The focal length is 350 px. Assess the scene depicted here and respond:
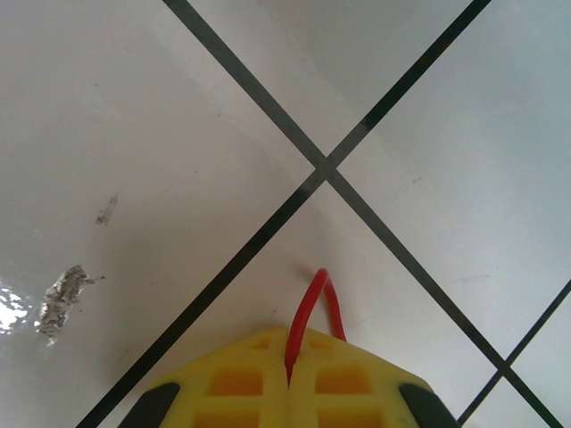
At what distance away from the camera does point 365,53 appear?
0.295 ft

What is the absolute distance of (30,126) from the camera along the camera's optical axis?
0.233 ft

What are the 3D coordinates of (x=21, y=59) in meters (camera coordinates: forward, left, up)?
(0.069, 0.052, 0.031)

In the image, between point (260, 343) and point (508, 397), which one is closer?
point (260, 343)

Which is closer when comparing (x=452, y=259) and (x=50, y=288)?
(x=50, y=288)

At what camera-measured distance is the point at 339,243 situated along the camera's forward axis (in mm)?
96

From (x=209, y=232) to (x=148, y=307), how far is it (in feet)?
0.075

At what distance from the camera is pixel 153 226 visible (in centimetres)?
8.1

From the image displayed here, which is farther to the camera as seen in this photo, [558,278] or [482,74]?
[558,278]

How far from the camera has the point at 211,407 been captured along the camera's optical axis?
0.058 m

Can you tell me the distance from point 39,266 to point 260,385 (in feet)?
0.176

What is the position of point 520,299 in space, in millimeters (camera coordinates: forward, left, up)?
(121, -82, -29)

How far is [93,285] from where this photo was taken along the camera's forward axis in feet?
0.260

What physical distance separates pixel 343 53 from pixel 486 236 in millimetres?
73

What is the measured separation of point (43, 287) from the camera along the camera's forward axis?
7.6 centimetres

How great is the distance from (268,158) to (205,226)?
2.3 cm

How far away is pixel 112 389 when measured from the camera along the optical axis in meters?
0.084
